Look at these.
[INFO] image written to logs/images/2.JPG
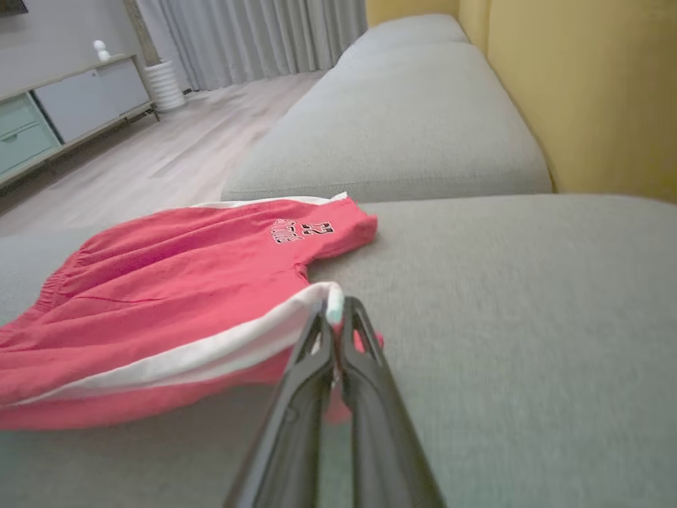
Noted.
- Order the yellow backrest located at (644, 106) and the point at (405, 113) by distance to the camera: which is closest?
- the yellow backrest located at (644, 106)
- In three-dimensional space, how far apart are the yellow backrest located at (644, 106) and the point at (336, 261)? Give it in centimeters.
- 38.9 centimetres
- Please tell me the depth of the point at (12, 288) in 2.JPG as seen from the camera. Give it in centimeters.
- 38.1 centimetres
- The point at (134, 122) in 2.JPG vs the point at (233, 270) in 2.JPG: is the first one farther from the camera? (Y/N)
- Y
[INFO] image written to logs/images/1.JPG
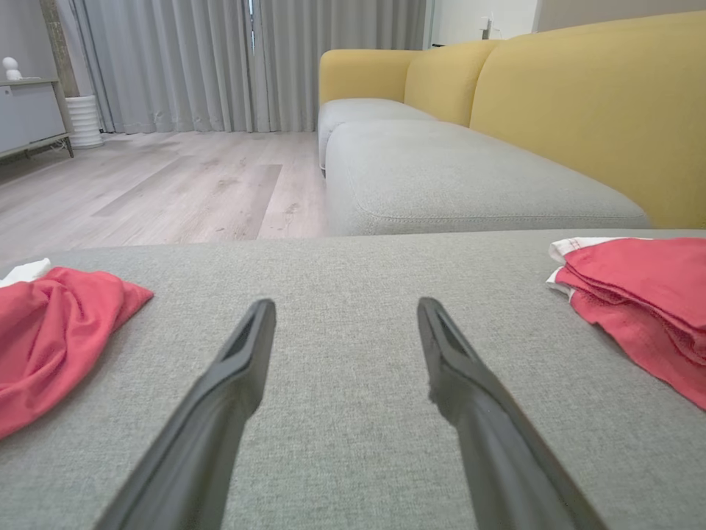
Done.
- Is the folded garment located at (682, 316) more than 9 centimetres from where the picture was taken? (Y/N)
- Y
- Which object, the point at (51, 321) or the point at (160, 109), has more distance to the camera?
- the point at (160, 109)
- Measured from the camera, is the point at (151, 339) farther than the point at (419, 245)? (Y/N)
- N
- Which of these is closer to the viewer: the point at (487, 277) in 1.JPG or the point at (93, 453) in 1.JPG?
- the point at (93, 453) in 1.JPG
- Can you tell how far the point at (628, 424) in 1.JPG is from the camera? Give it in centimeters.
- 18.2 centimetres
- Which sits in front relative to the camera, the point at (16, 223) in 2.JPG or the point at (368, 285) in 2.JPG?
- the point at (368, 285) in 2.JPG
